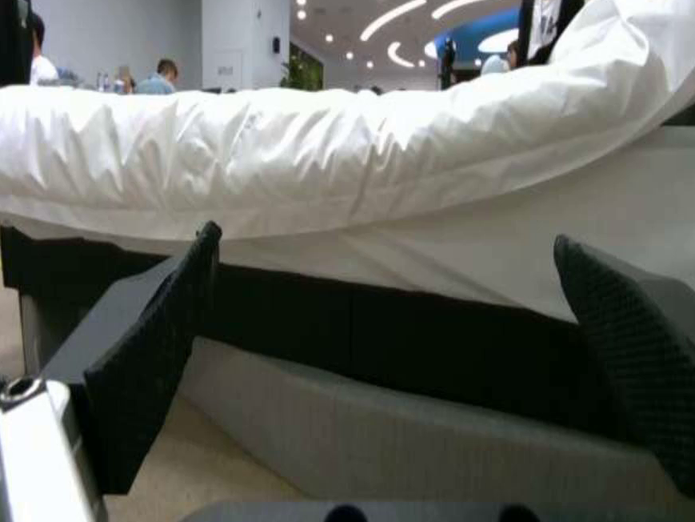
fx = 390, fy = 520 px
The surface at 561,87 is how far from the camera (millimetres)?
Roughly 455 millimetres
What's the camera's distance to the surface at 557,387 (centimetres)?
Roughly 51.9 centimetres
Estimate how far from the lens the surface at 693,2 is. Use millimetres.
Roughly 445 millimetres
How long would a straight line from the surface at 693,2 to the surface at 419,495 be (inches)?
Roughly 23.5 inches
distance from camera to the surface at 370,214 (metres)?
Roughly 0.556 metres
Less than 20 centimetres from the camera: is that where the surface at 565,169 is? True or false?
False
